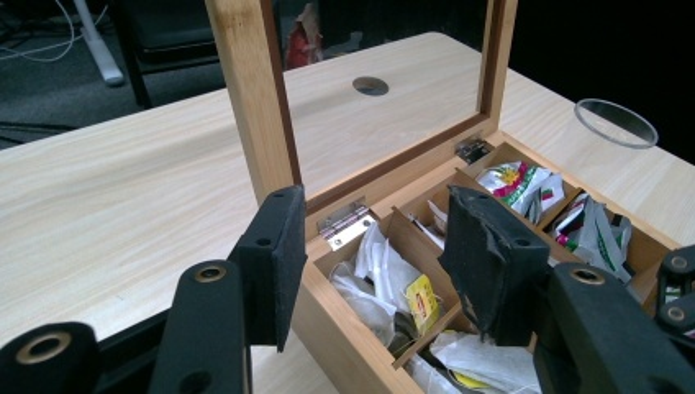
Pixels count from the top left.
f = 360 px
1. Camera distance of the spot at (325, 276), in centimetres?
Depth: 20.9 cm.
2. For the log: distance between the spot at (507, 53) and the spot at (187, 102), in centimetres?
I get 33.4 cm.
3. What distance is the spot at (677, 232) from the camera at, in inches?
It's about 14.2 in away.
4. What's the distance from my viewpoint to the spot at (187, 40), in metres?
Approximately 0.943 m.
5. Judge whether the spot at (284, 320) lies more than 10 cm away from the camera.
no
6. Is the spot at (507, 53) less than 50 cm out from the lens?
yes
